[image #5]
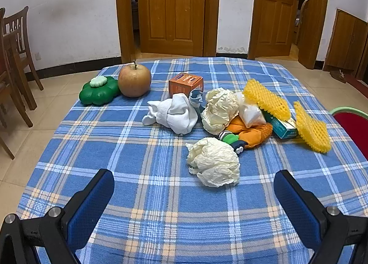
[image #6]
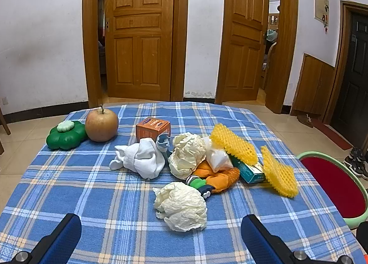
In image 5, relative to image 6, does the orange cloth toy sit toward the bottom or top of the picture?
top
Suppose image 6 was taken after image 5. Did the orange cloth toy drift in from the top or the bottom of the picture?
the top
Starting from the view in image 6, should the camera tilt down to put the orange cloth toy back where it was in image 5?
yes
